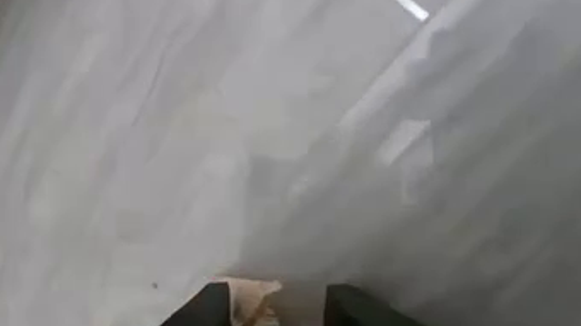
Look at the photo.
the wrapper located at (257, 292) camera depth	4 inches
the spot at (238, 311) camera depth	4 inches
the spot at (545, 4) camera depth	4 inches
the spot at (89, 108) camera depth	5 inches
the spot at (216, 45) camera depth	4 inches
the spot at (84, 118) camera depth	5 inches
